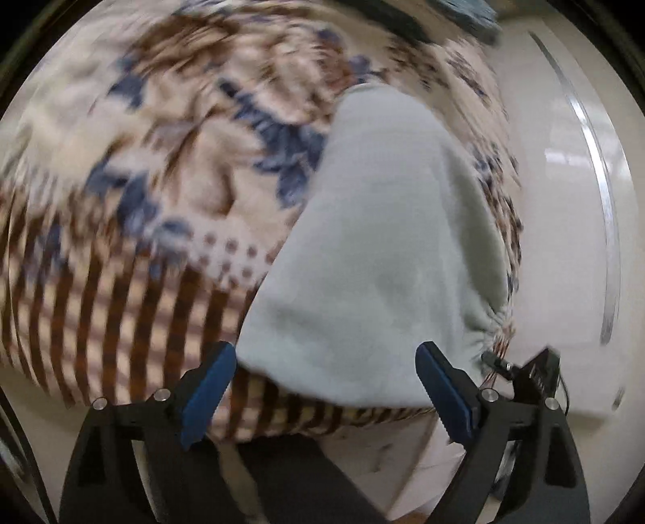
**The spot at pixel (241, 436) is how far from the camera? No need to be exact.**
Roughly 21 centimetres.

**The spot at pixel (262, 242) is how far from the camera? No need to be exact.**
Roughly 24 centimetres.

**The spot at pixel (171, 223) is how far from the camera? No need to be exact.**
Roughly 19 centimetres.

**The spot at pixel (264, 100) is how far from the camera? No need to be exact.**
Roughly 23 centimetres.

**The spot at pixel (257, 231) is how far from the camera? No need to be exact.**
Roughly 24 centimetres.

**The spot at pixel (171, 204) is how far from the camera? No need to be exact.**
Roughly 19 centimetres.

